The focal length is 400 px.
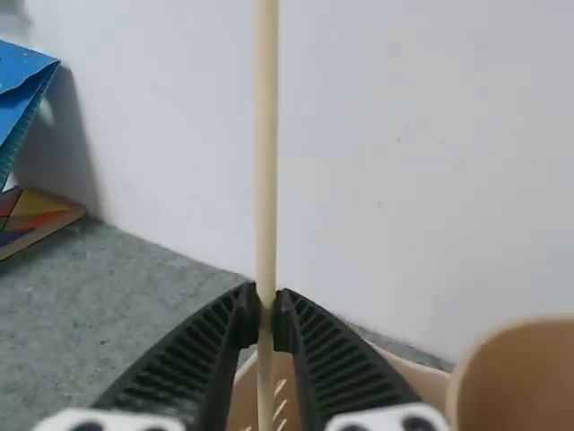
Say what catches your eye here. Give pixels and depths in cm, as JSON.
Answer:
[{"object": "blue packet", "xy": [22, 100], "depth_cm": 38.0}]

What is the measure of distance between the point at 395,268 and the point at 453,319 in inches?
2.47

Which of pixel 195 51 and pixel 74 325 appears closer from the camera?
pixel 195 51

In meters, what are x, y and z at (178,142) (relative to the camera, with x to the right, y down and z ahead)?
(-0.111, -0.070, 0.385)

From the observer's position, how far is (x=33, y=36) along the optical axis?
0.401m

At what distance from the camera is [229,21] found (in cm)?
29.8

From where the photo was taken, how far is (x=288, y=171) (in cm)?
34.3

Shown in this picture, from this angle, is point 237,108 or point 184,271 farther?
point 184,271

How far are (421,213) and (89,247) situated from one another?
1.165 ft

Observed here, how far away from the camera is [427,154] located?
0.280m

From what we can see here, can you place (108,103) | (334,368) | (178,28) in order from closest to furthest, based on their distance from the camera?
(334,368)
(178,28)
(108,103)

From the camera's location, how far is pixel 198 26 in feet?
1.022

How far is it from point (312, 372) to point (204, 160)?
0.318 metres

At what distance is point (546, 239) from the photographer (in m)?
0.271

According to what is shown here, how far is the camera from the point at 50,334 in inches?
13.90

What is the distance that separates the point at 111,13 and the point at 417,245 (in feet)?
1.048

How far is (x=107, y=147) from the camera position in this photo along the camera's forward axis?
17.18 inches

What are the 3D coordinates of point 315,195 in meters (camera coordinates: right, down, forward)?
(0.016, -0.018, 0.342)
